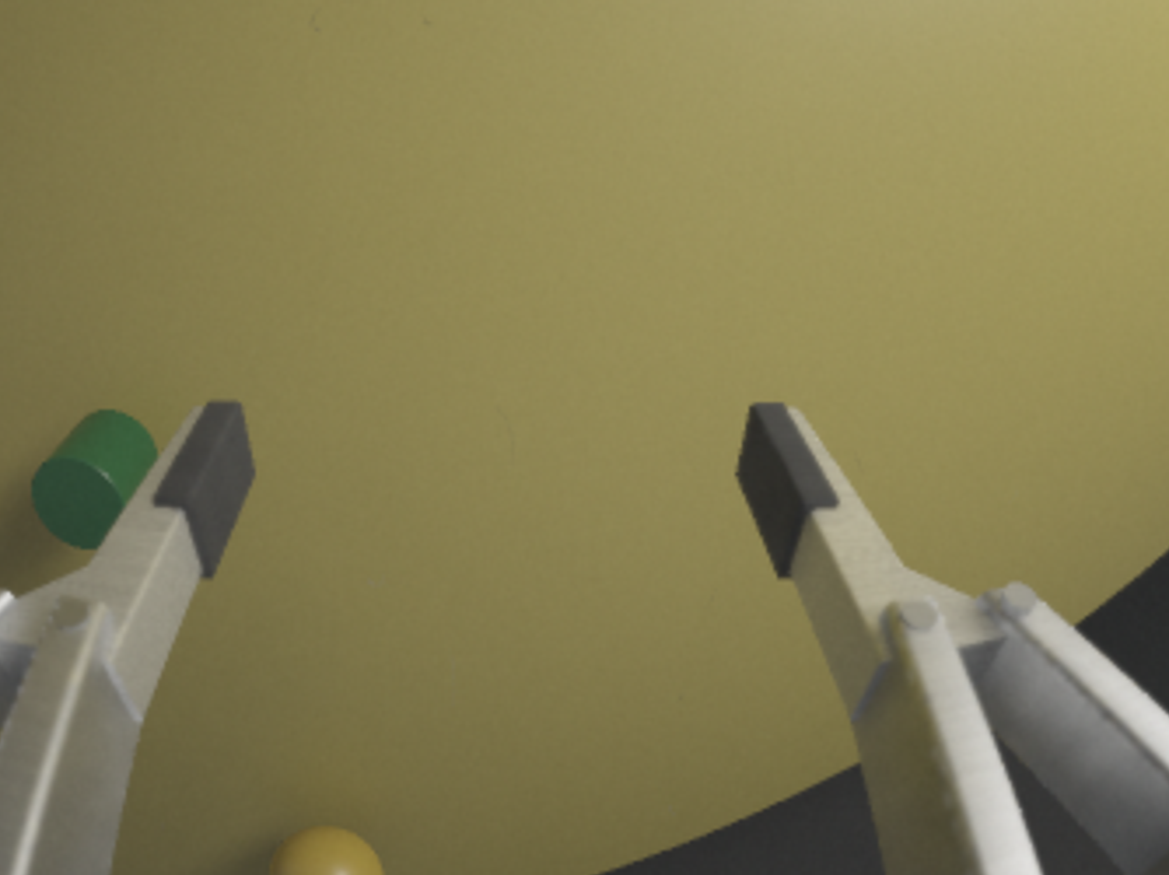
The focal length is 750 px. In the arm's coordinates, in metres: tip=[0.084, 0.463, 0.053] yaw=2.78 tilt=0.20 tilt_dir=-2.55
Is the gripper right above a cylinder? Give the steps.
Cylinder: at (92, 477)
Spot straight below the gripper: (460, 314)
Gap right in the image ~ -0.090 m
Gap up in the image ~ -0.029 m
Image right, in the arm's axes = (cos(yaw), sin(yaw)) = (cos(2.78), sin(2.78)) = (-0.935, 0.354)
Image up, in the arm's axes = (-sin(yaw), cos(yaw)) = (-0.354, -0.935)
Move = gap right * image right + gap up * image up = -0.090 * (-0.935, 0.354) + (-0.029) * (-0.354, -0.935) = (0.094, -0.005) m
Target = tip + move = (0.084, 0.463) + (0.094, -0.005) = (0.178, 0.458) m
Distance to move = sqrt(0.094**2 + (-0.005)**2) = 0.094 m
Lined up (within 0.02 m)? 0.094 >= 0.02, so no
